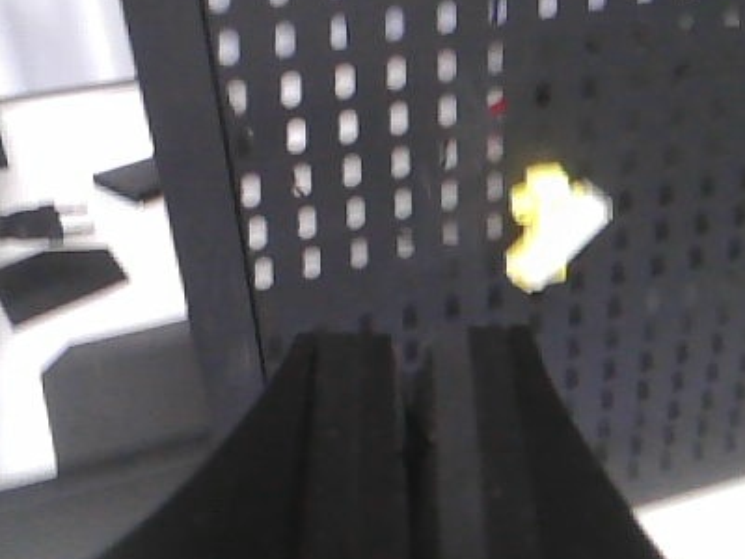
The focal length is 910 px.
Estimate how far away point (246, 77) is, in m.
0.258
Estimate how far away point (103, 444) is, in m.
0.359
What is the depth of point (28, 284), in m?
0.530
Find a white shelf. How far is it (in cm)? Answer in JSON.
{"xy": [0, 395], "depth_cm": 47.1}
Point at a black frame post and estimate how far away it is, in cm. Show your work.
Location: (162, 53)
Opposite edges: (143, 91), (215, 76)
Apparent span = sqrt((215 - 143)^2 + (91 - 76)^2) = 74 px
Real span ≈ 2.0 cm
Distance from the camera = focal length * real span / apparent span = 910 * 2.0 / 74 = 24.6 cm
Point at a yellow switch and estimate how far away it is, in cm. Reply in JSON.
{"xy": [554, 220], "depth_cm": 29.6}
